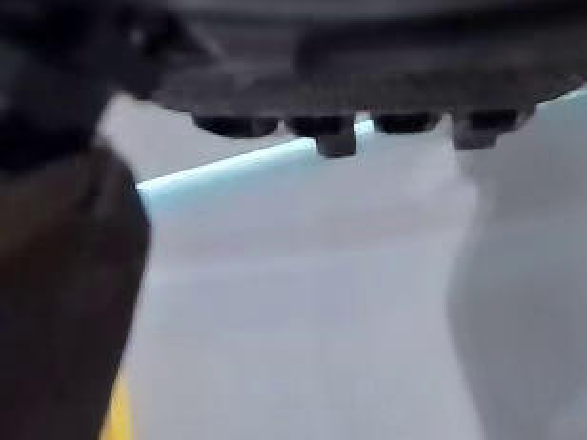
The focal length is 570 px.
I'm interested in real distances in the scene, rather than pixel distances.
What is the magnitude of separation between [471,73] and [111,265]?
3.9 centimetres

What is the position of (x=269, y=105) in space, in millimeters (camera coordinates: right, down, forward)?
(-3, -14, 70)

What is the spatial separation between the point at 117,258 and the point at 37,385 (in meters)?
0.014

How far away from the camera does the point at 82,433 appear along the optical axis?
0.198ft

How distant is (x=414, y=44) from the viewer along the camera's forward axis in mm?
48

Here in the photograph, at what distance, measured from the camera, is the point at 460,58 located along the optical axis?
50 millimetres

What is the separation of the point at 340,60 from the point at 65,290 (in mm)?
33

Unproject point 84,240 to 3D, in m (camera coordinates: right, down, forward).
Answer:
(-0.020, 0.002, 0.054)

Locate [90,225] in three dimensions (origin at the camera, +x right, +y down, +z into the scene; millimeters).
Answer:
(-19, 1, 54)

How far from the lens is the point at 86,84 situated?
51 mm

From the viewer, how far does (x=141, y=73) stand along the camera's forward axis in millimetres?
53

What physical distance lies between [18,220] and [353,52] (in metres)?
0.032

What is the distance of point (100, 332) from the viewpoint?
58 mm

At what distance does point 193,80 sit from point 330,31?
16 millimetres

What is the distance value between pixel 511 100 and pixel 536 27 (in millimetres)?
26

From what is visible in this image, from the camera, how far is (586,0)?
0.045 metres

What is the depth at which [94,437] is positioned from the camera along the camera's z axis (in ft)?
0.207

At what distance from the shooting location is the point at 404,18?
46mm
